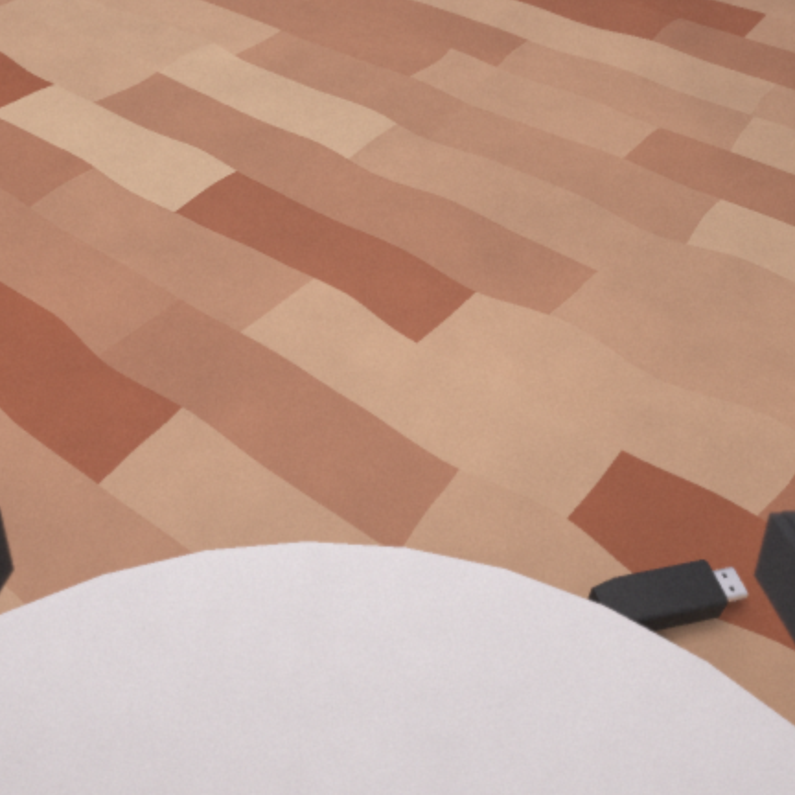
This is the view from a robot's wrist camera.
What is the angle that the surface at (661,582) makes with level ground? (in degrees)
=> 0 deg
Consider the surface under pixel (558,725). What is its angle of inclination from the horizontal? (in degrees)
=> 20 deg
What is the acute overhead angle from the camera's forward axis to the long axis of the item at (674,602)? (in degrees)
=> 75 deg
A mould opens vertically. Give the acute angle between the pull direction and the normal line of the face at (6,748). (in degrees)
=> 20 deg
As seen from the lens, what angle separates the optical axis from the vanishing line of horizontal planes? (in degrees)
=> 48 deg
